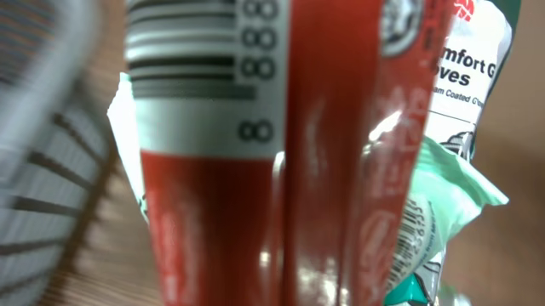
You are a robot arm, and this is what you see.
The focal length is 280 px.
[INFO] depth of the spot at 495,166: 0.680 m
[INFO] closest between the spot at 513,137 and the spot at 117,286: the spot at 117,286
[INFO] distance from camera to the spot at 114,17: 0.504 m
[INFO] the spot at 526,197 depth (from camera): 0.680 m
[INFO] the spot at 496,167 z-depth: 0.679 m
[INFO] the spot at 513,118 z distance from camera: 0.635 m
